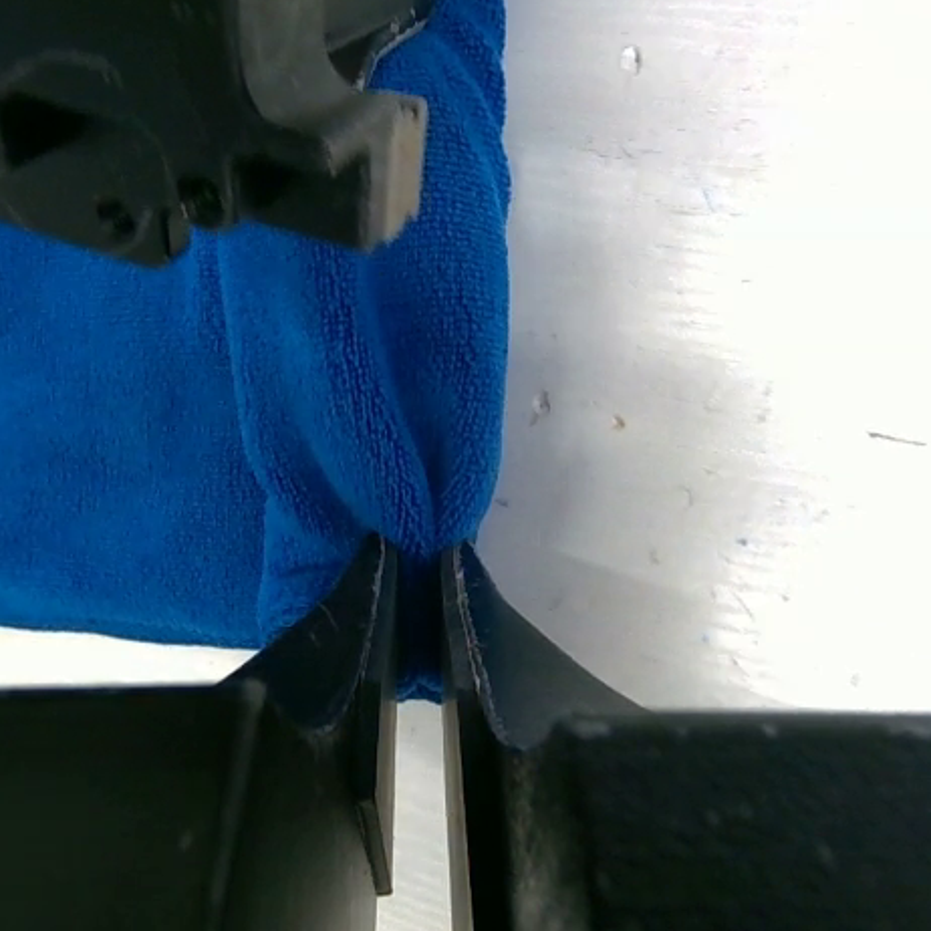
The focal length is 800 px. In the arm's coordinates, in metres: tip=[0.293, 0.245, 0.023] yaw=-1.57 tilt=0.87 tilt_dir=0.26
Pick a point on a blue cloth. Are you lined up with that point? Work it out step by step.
Blue cloth: at (29, 430)
Going straight down, the gripper lands at: (438, 547)
Offset right in the picture: about -0.098 m
Offset up in the picture: about 0.023 m
Picture right, in the arm's axes = (cos(yaw), sin(yaw)) = (cos(-1.57), sin(-1.57)) = (0.001, -1.000)
Picture up, in the arm's axes = (-sin(yaw), cos(yaw)) = (1.000, 0.001)
Move = offset right * picture right + offset up * picture up = -0.098 * (0.001, -1.000) + 0.023 * (1.000, 0.001) = (0.023, 0.098) m
Target = tip + move = (0.293, 0.245) + (0.023, 0.098) = (0.316, 0.343) m
Length of the move = sqrt(0.023^2 + 0.098^2) = 0.101 m
Lined up (within 0.02 m)? 0.101 >= 0.02, so no
